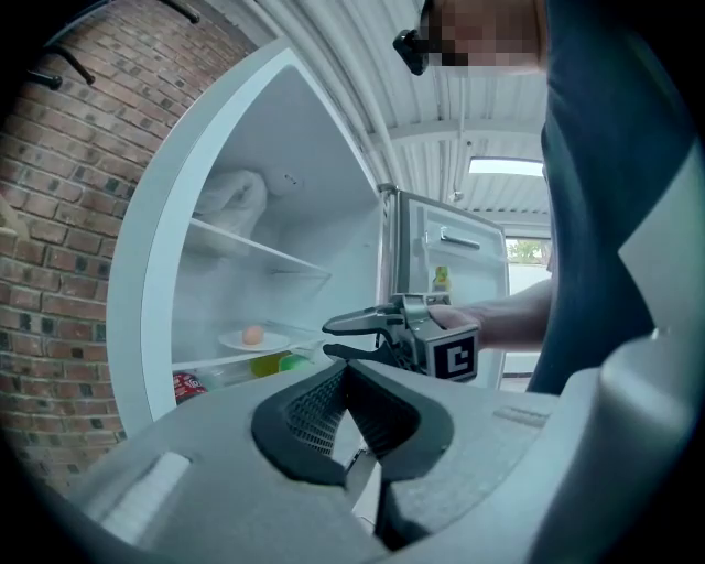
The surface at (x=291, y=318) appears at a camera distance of 549 mm.
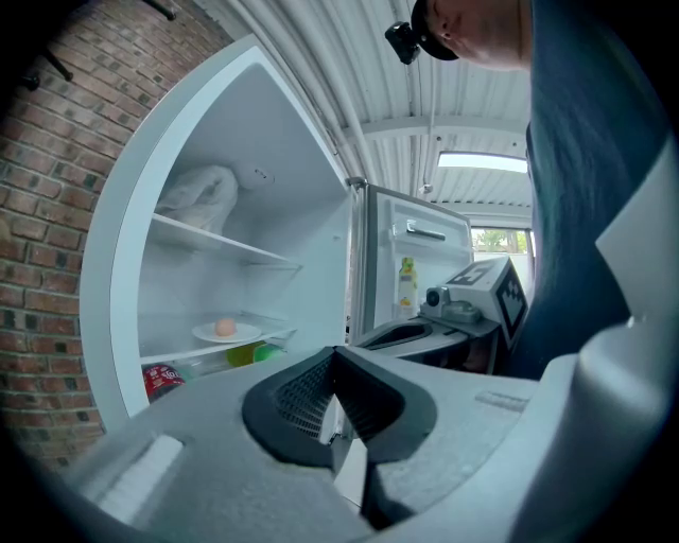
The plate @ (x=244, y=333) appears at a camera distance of 324 mm.
